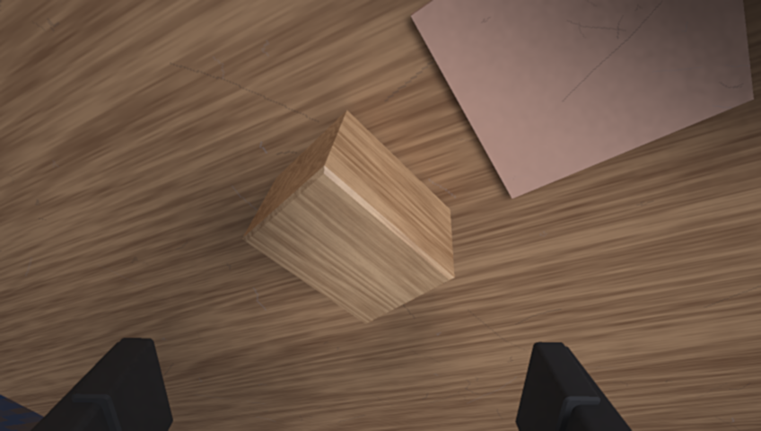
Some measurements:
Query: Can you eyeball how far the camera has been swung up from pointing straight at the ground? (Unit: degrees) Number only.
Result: 39
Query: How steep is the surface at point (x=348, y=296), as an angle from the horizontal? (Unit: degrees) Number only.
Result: 0
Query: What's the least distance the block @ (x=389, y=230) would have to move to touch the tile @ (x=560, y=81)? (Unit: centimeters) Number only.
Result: 2
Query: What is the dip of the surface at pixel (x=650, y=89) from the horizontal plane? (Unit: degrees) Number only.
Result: 0
